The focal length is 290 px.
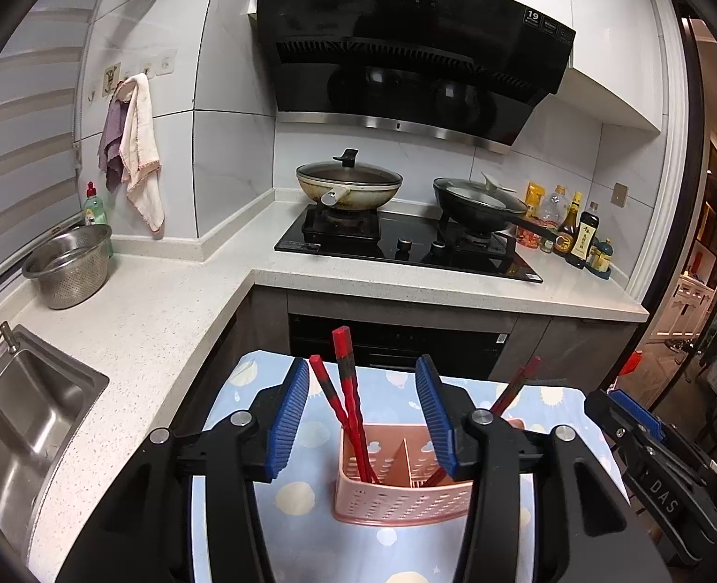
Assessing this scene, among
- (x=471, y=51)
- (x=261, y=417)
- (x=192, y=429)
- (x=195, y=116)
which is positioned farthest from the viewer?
(x=471, y=51)

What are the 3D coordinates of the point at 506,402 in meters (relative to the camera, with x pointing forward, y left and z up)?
(0.224, -0.134, -0.101)

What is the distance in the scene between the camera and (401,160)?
3.349 ft

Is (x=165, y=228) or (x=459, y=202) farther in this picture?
(x=459, y=202)

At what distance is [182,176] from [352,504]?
66.3cm

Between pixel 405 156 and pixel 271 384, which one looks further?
pixel 405 156

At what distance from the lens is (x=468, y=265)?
74.1 centimetres

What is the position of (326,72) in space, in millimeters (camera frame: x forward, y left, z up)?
(726, 104, 702)

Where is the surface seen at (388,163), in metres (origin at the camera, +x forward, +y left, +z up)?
(1.029, -0.113, 0.490)

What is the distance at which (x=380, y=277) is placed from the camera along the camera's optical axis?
2.102 feet

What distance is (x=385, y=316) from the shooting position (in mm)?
678

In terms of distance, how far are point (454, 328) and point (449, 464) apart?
66.5 cm

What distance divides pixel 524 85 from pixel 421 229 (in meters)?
0.62

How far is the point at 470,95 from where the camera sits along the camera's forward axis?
29.12 inches

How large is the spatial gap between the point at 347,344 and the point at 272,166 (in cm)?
104.0

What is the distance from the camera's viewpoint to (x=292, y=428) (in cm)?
9.1

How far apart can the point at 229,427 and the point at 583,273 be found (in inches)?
46.65

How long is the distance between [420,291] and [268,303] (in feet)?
1.17

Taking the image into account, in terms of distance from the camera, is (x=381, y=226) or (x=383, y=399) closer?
(x=383, y=399)

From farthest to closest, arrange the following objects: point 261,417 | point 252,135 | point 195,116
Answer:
point 252,135 → point 195,116 → point 261,417

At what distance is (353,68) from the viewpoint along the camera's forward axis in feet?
2.33

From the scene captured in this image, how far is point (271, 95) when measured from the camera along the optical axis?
2.746 feet

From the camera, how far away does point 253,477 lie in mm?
64
